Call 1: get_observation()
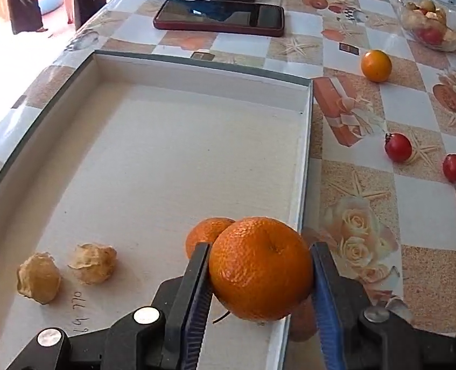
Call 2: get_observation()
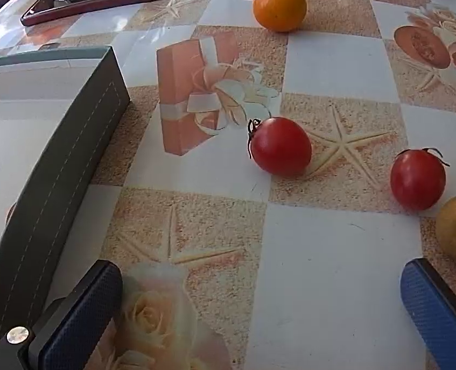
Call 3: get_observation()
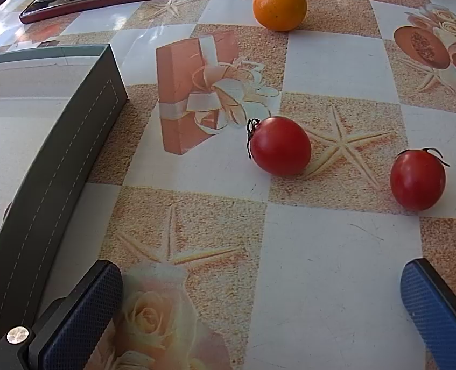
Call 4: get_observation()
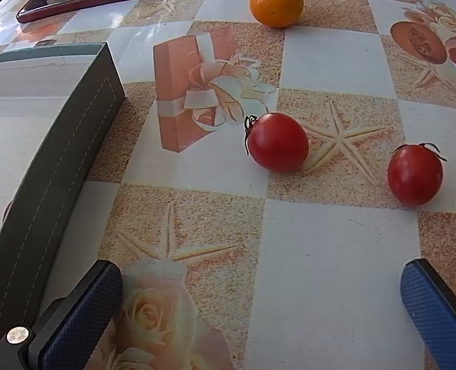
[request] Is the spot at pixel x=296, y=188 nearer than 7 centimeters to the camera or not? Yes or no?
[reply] no
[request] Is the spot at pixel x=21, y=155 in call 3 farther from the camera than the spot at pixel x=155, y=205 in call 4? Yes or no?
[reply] yes
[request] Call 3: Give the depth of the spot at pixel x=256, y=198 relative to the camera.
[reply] roughly 13.0 centimeters
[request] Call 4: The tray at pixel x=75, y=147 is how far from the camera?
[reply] roughly 13.0 centimeters
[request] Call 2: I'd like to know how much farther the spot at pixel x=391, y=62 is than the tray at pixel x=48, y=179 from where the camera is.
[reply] roughly 5.8 centimeters
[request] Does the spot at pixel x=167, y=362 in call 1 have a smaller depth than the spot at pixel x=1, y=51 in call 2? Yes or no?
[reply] yes
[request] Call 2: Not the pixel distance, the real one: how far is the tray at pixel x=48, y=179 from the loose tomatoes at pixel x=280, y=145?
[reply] roughly 9.0 centimeters
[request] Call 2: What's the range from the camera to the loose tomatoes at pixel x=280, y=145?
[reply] roughly 12.3 centimeters
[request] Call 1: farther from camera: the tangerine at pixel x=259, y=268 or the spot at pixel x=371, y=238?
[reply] the spot at pixel x=371, y=238
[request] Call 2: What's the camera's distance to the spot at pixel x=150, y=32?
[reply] roughly 21.2 centimeters
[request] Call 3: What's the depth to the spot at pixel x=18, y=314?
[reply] roughly 9.7 centimeters
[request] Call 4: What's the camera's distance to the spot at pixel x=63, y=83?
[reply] roughly 16.8 centimeters
